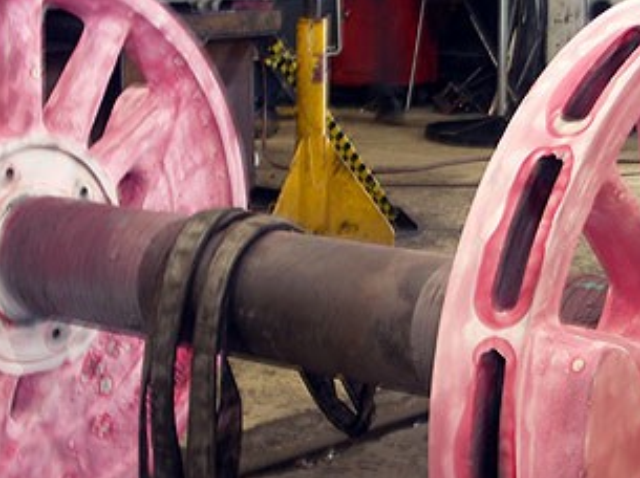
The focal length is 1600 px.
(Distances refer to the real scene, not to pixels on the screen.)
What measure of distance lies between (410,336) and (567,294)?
0.79 ft

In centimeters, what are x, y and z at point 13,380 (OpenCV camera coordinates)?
(-52, 24, 274)

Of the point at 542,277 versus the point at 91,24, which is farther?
the point at 91,24

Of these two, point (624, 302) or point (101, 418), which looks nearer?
point (624, 302)

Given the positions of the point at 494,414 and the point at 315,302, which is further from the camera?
the point at 315,302

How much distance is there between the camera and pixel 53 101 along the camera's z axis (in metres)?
2.81

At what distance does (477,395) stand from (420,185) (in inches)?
201

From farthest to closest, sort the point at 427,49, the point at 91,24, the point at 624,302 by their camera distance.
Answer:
the point at 427,49 > the point at 91,24 > the point at 624,302

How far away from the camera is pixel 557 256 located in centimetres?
163

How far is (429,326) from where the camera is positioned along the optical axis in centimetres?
200

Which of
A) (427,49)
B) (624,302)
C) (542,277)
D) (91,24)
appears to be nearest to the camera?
(542,277)

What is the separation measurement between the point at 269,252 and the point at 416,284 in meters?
0.25

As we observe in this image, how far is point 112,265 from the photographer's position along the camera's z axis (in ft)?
8.01

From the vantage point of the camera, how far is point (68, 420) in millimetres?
2831

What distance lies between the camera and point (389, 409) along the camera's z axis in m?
3.60

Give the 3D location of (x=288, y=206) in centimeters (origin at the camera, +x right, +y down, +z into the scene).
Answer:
(-10, -10, 500)

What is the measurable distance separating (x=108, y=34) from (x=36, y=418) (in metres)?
0.68

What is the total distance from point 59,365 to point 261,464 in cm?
61

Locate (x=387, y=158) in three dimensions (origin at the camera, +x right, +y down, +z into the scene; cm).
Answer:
(32, -38, 754)

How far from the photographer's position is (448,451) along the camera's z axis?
1.64m

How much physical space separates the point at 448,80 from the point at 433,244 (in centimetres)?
370

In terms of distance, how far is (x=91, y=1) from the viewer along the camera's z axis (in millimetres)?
2831

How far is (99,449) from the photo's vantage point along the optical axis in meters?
2.88
